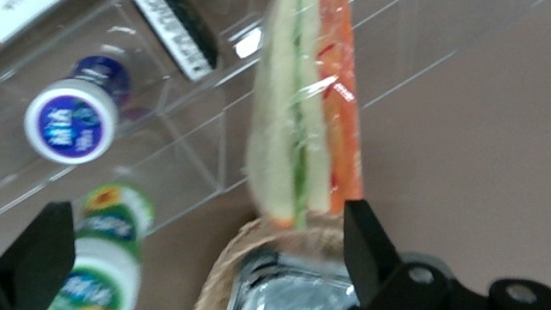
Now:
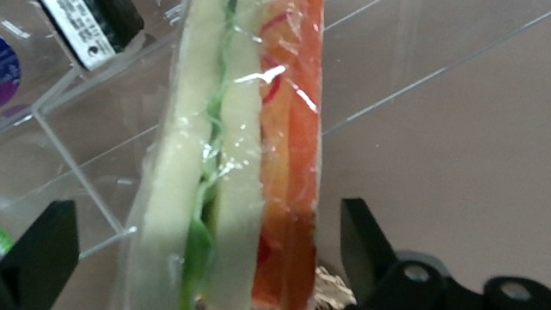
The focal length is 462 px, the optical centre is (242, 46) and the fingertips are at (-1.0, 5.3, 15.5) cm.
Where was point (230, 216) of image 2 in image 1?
[313, 163]
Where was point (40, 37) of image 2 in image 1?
[132, 52]
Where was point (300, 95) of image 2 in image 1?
[345, 93]
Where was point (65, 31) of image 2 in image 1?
[177, 58]
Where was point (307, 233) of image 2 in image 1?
[355, 171]
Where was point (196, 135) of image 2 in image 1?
[289, 120]
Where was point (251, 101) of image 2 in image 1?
[317, 98]
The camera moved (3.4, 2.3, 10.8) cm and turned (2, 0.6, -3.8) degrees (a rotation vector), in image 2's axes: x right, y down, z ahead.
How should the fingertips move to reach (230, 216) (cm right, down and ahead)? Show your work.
Same point in image 1: (313, 163)
Lens distortion: small
Without the rotation = (313, 163) rotated by (-2, -0.6, 3.8) degrees = (300, 184)
Parallax in x = 300 - 230 = 70 px
Pixels from centre = 300 - 242 = 58 px
Depth = (focal length · move right - pixels from centre · move ahead) / parallax = (462 · 3.4 - 58 · 10.8) / 70 = (1570.8 - 626.4) / 70 = 944.4 / 70 = 13.5 cm
Right of the camera = (x - centre x) · depth / focal length = (230 - 242) · 13.5 / 462 = -0.4 cm
Down from the camera = (y - centre y) · depth / focal length = (216 - 46) · 13.5 / 462 = 5.0 cm
From the fingertips = (right, down, depth) - fingertips = (-0.4, 5.0, 13.5) - (-1.0, 5.3, 15.5) = (0.6, -0.3, -2.0) cm
If I closed now, would that point be between the fingertips? yes
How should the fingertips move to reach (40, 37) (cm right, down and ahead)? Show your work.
Same point in image 1: (132, 52)
Lens distortion: small
Without the rotation = (132, 52) rotated by (-2, -0.6, 3.8) degrees = (126, 61)
Parallax in x = 126 - 40 = 86 px
Pixels from centre = 126 - 242 = -116 px
Depth = (focal length · move right - pixels from centre · move ahead) / parallax = (462 · 3.4 - (-116) · 10.8) / 86 = (1570.8 - (-1252.8)) / 86 = 2823.6 / 86 = 32.8 cm
Right of the camera = (x - centre x) · depth / focal length = (40 - 242) · 32.8 / 462 = -14.3 cm
Down from the camera = (y - centre y) · depth / focal length = (37 - 46) · 32.8 / 462 = -0.6 cm
From the fingertips = (right, down, depth) - fingertips = (-14.3, -0.6, 32.8) - (-1.0, 5.3, 15.5) = (-13.3, -5.9, 17.3) cm
If I closed now, would that point be between the fingertips? no
